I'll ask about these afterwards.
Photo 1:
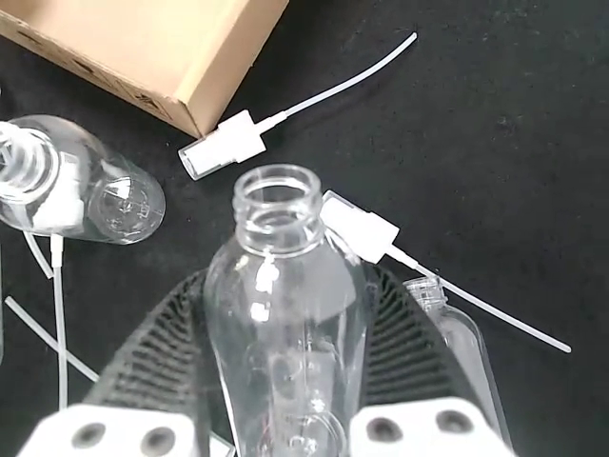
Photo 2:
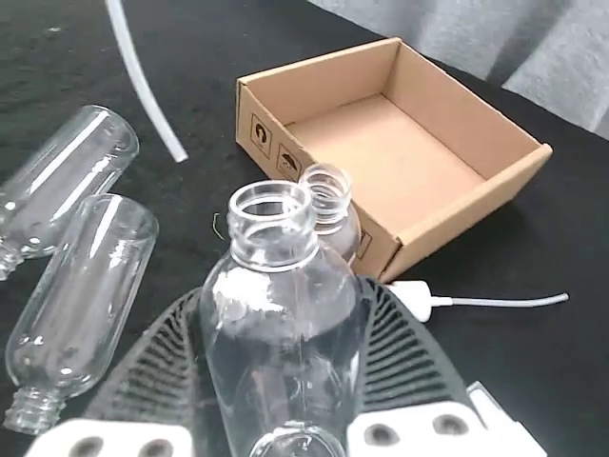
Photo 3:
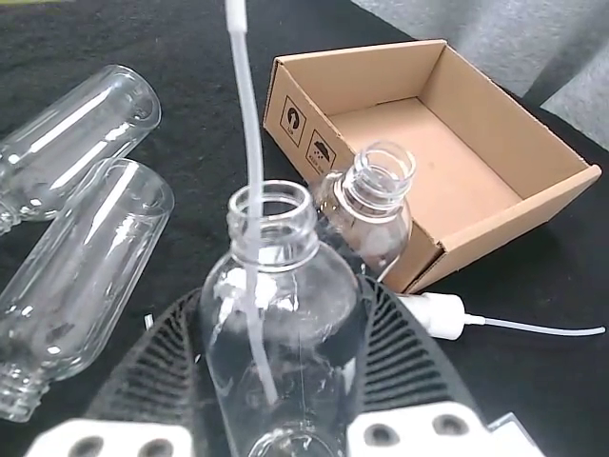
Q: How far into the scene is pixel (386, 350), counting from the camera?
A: 10.1 centimeters.
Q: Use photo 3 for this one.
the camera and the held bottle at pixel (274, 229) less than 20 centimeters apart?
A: Yes.
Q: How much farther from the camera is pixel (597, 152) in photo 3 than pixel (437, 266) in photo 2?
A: 10.0 centimeters.
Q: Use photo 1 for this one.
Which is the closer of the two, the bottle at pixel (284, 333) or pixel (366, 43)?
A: The bottle at pixel (284, 333).
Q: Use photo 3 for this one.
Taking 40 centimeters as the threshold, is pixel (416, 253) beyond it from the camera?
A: No.
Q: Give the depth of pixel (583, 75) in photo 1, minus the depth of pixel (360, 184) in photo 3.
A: 10.2 centimeters.
